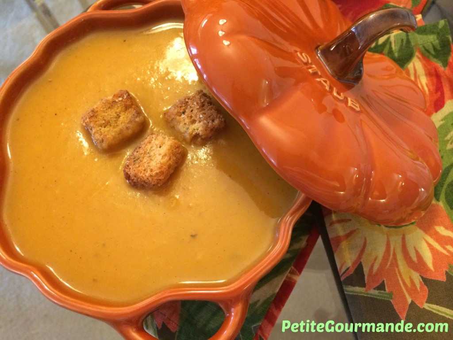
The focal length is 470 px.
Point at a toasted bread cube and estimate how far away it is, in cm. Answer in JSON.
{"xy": [114, 120], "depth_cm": 17.5}
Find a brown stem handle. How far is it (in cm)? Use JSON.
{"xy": [361, 41], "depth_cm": 14.5}
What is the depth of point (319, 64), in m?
0.15
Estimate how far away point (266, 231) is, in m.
0.17
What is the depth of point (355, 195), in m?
0.15
